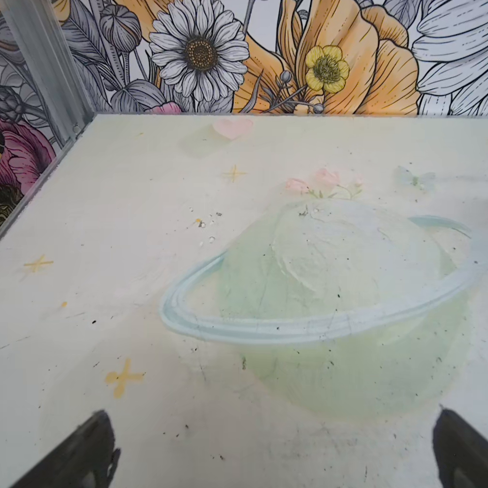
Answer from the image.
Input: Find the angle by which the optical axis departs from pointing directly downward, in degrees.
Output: 44
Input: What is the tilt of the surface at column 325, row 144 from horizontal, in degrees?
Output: 0
